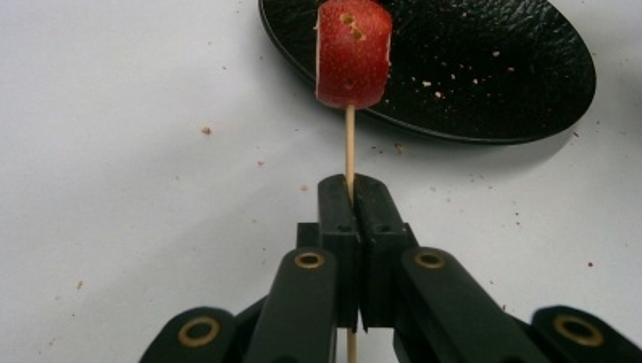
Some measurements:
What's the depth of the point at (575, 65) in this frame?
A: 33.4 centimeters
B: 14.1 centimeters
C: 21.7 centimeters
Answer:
C
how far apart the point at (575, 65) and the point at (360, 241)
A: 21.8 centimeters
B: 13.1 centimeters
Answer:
A
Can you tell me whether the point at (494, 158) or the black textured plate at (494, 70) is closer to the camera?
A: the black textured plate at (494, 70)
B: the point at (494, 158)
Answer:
B
